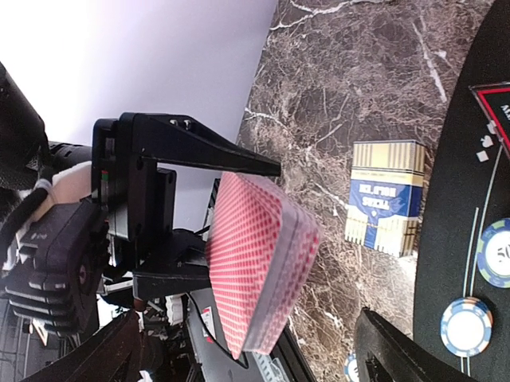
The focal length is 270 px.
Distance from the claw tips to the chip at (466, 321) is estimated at 0.154 m.
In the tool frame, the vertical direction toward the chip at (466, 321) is down.
